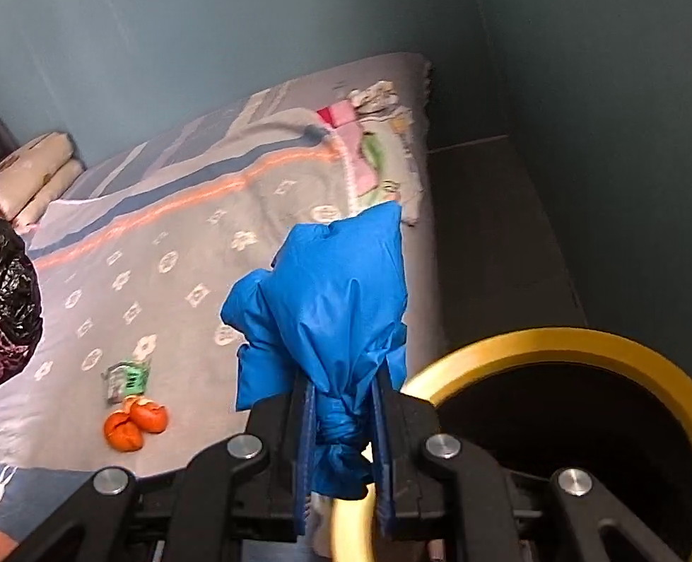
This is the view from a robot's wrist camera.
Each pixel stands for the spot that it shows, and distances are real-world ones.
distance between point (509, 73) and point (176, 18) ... 136 cm
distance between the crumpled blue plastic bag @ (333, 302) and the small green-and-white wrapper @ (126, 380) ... 55 cm
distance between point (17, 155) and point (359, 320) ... 239 cm
